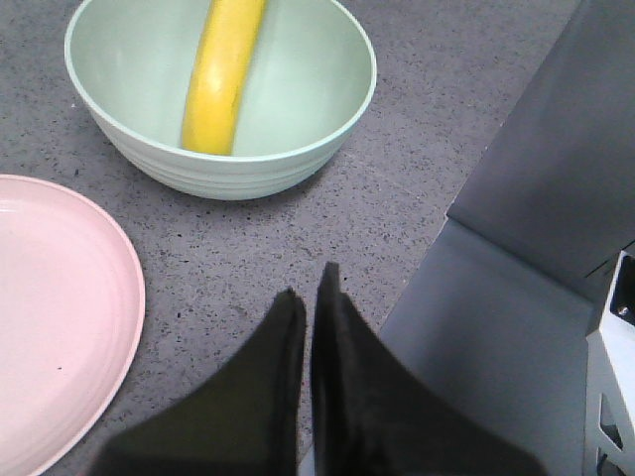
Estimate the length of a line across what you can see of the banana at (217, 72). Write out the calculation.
Real size ~ 3.7 cm
Edge pixels: (194, 67), (245, 79)
Apparent size = sqrt((245 - 194)**2 + (79 - 67)**2) = 52 px
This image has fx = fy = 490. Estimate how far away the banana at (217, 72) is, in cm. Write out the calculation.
Depth = focal length * real size / apparent size = 490 * 3.7 / 52 = 34.9 cm
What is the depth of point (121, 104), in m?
0.349
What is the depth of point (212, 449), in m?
0.055
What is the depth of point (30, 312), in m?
0.291
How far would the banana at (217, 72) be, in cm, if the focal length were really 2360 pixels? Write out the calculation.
Depth = focal length * real size / apparent size = 2360 * 3.7 / 52 = 167.9 cm
